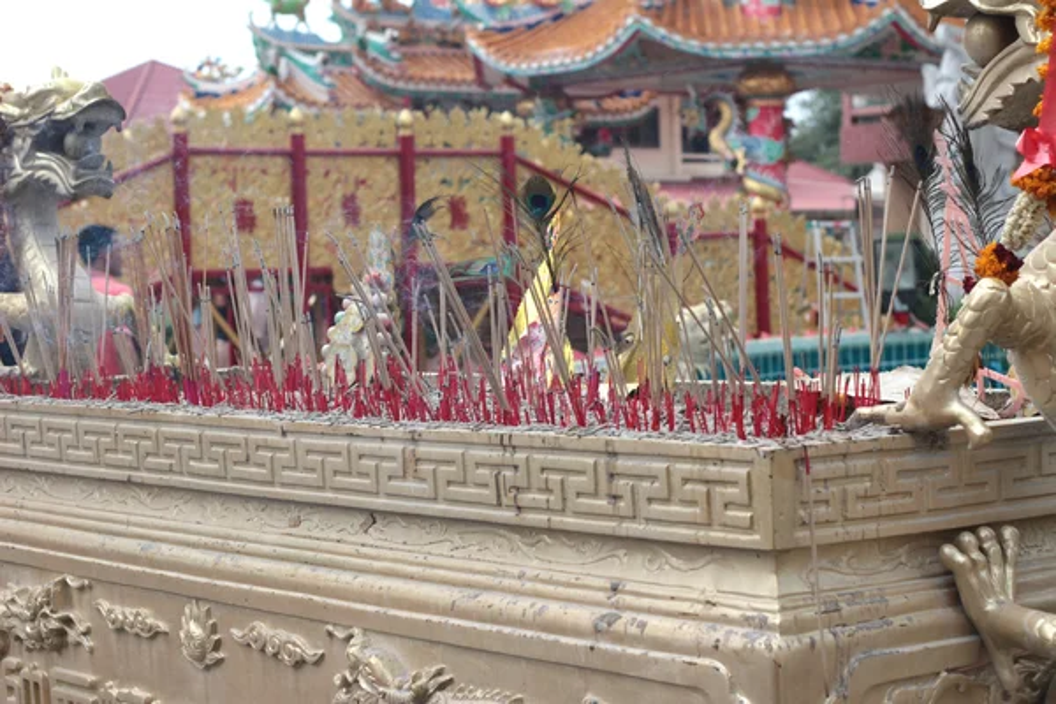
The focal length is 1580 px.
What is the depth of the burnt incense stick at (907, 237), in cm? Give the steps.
Opposite edges: (918, 185), (872, 369)
Real size ≈ 33.8 cm
Apparent size = sqrt((918 - 872)^2 + (369 - 185)^2) = 190 px
Depth = focal length * real size / apparent size = 1580 * 33.8 / 190 = 281.1 cm
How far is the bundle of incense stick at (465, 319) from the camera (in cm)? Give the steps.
Opposite edges: (422, 203), (502, 410)
Real size ≈ 41.7 cm
Apparent size = sqrt((502 - 422)^2 + (410 - 203)^2) = 222 px
Depth = focal length * real size / apparent size = 1580 * 41.7 / 222 = 296.8 cm
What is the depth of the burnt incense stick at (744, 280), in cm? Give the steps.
Opposite edges: (745, 204), (742, 375)
Real size ≈ 29.8 cm
Apparent size = sqrt((745 - 742)^2 + (375 - 204)^2) = 171 px
Depth = focal length * real size / apparent size = 1580 * 29.8 / 171 = 275.3 cm
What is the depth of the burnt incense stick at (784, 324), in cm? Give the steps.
Opposite edges: (776, 234), (792, 410)
Real size ≈ 29.0 cm
Apparent size = sqrt((792 - 776)^2 + (410 - 234)^2) = 177 px
Depth = focal length * real size / apparent size = 1580 * 29.0 / 177 = 258.9 cm
